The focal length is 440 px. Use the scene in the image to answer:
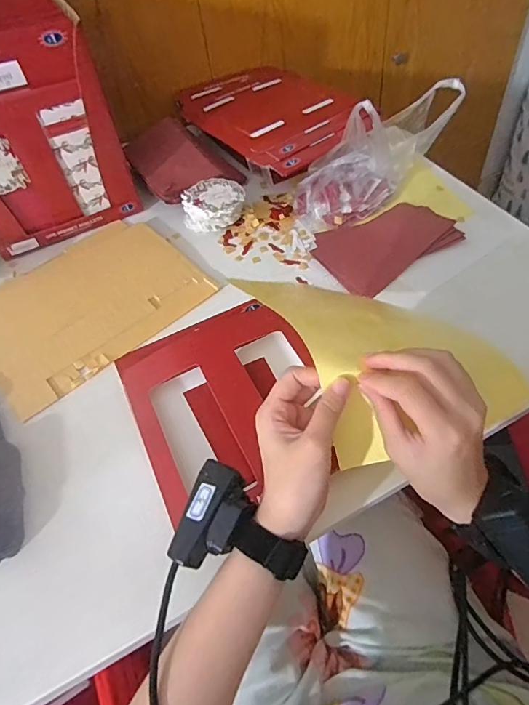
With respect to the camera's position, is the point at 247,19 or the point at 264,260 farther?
the point at 247,19

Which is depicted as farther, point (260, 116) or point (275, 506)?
point (260, 116)

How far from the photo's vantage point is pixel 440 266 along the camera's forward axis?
53.6 centimetres

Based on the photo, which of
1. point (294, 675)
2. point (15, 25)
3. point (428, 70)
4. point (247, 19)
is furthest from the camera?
point (428, 70)

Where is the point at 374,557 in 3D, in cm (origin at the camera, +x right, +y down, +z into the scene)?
(11.6, 21.2, 45.7)

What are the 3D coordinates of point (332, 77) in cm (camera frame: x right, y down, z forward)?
(14.6, -58.5, 91.9)

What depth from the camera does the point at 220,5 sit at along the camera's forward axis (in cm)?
73.8

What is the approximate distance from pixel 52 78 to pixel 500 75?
1.189 metres

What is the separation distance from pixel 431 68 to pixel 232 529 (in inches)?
47.45

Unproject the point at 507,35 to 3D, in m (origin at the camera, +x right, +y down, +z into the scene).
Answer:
(0.634, -0.827, 1.098)

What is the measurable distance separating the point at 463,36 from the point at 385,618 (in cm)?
127.1

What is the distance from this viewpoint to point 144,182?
64.7 cm

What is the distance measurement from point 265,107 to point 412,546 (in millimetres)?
656

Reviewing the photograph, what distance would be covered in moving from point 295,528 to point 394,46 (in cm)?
104.6

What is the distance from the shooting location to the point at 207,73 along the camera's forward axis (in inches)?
31.49

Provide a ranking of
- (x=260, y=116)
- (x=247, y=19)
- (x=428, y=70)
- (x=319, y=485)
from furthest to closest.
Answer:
(x=428, y=70), (x=247, y=19), (x=260, y=116), (x=319, y=485)

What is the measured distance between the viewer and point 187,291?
0.554 meters

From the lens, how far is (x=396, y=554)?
45.1 centimetres

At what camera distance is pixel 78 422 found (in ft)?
1.517

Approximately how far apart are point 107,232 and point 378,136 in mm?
394

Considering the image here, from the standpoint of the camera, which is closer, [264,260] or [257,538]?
[257,538]

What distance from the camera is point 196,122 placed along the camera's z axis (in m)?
0.697

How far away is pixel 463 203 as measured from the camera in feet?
1.998
